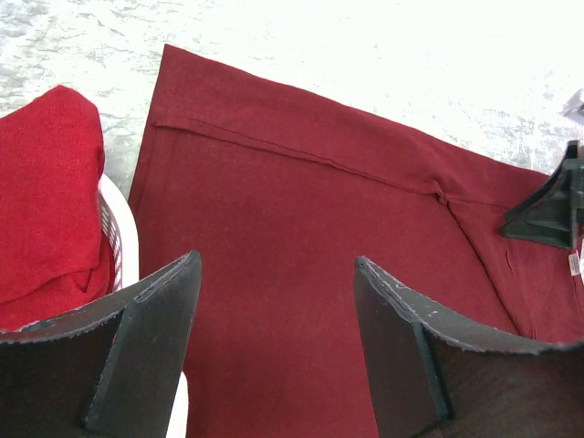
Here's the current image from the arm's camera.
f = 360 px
> Is it more than 100 cm from the camera to point (428,264)? Yes or no?
No
> Need depth of point (295,278) from the camera. I need it in centimeters. Round it. Tell me briefly.
The depth is 36 cm.
> Of point (412,26) and point (303,203), which one is farther from the camera? Tell me briefly.
That would be point (412,26).
